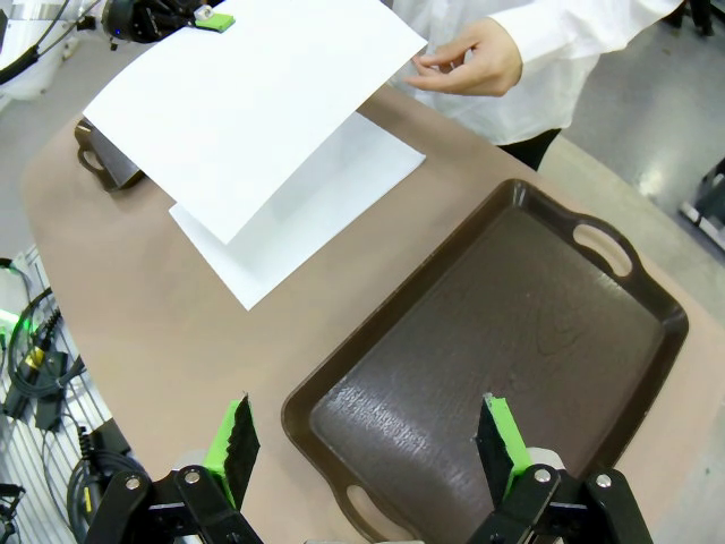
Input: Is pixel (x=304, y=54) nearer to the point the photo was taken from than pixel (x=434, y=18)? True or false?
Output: True.
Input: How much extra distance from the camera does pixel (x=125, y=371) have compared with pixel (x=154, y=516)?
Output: 35.6 centimeters.
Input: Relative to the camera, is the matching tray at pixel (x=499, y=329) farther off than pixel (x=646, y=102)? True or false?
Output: False.
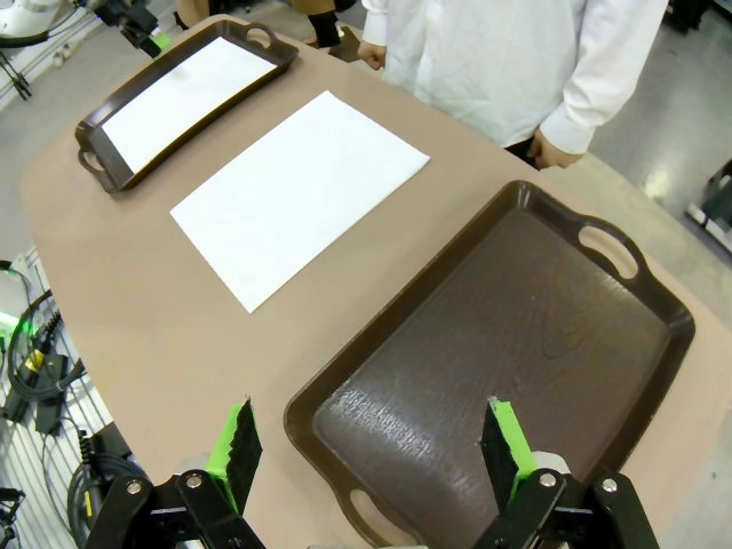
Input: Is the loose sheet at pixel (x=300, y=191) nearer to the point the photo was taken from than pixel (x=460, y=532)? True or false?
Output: False.
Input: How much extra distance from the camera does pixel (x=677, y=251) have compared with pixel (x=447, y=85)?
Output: 78.4 centimeters.
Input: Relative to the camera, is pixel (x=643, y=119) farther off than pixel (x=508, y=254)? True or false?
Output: True.
